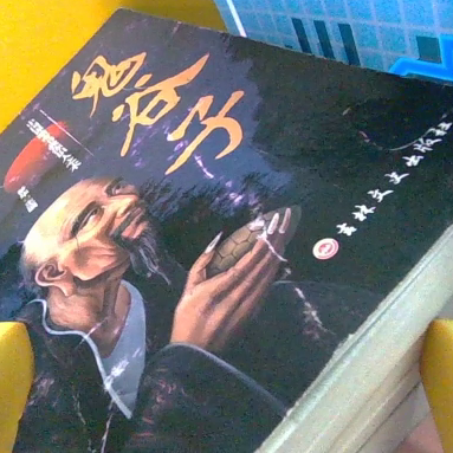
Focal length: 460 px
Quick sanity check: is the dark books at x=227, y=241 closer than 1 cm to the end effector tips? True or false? false
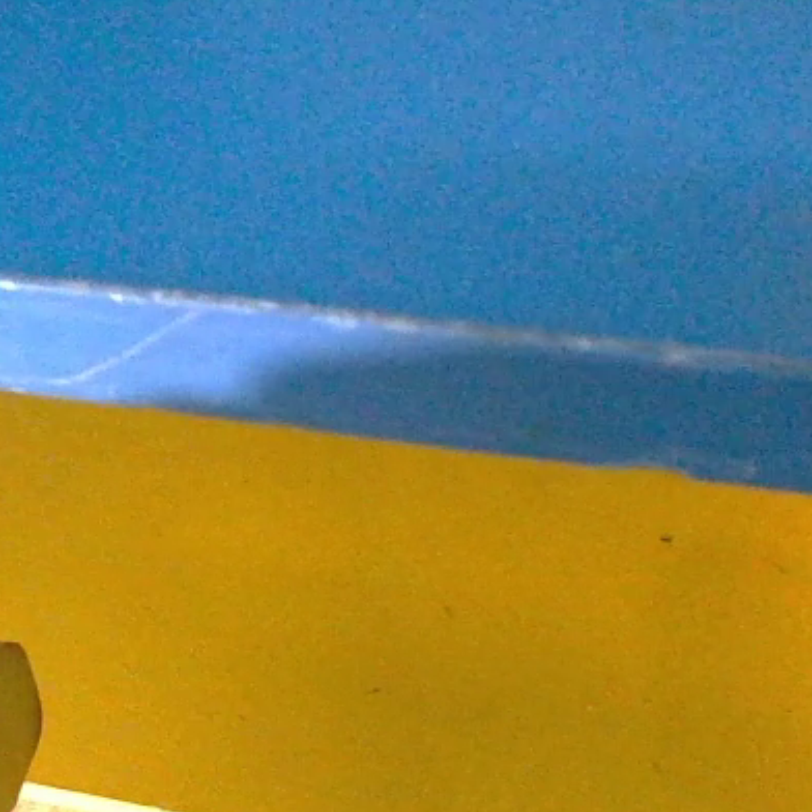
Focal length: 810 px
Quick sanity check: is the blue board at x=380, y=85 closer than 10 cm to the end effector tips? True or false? true
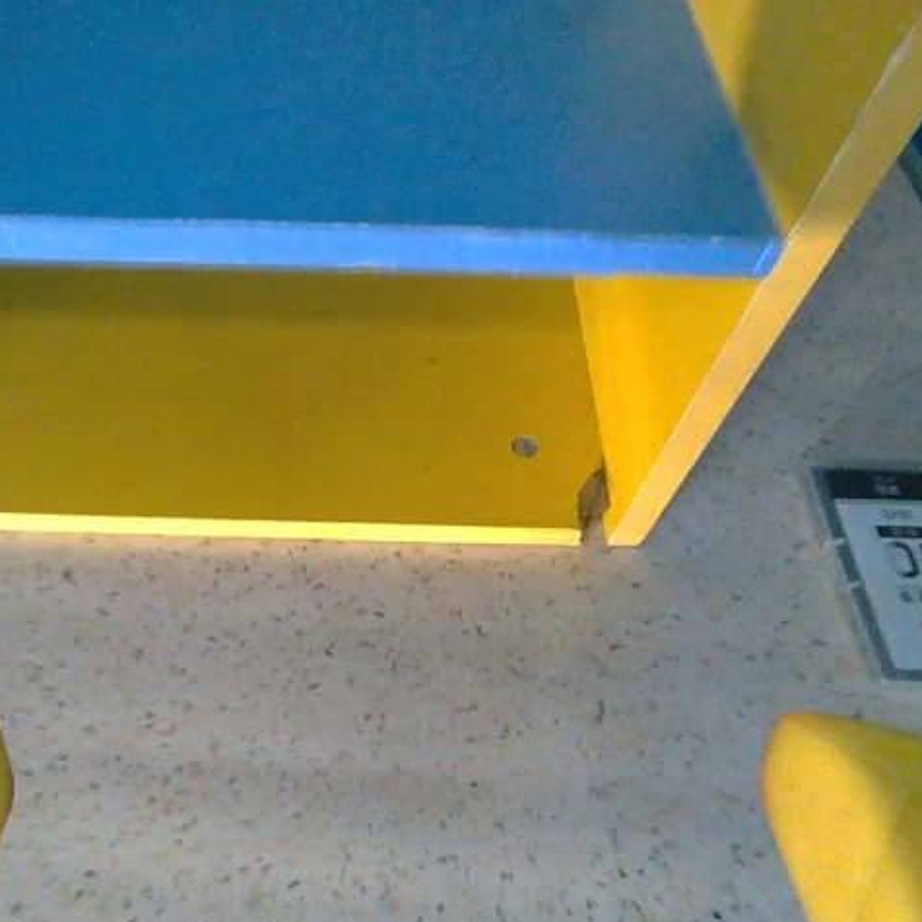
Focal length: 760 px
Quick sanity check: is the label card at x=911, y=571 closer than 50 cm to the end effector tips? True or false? true
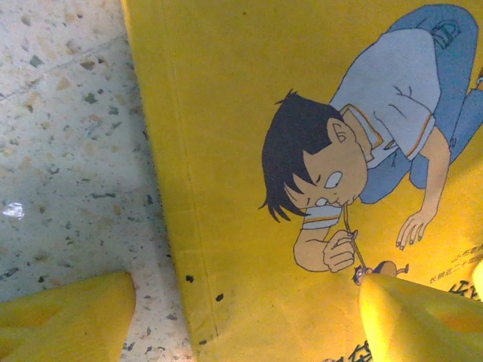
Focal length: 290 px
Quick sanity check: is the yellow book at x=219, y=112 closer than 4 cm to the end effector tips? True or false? false
